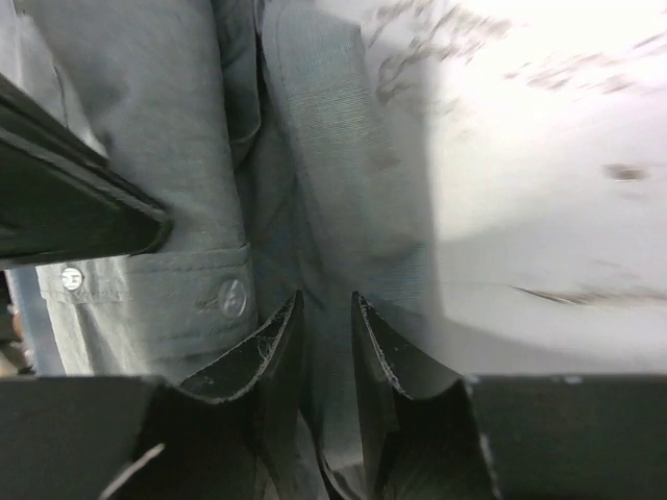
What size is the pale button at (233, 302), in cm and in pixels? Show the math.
Real size ≈ 1.3 cm
Edges: (233, 279), (233, 318)
Size in pixels = 318 - 279 = 39 px
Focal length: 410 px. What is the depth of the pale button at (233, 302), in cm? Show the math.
Depth = focal length * real size / size in pixels = 410 * 1.3 / 39 = 13.7 cm
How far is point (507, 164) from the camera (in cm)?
11.4
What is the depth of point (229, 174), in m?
0.13
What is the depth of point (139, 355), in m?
0.12
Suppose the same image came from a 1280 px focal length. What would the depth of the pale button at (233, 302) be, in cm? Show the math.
Depth = focal length * real size / size in pixels = 1280 * 1.3 / 39 = 42.7 cm
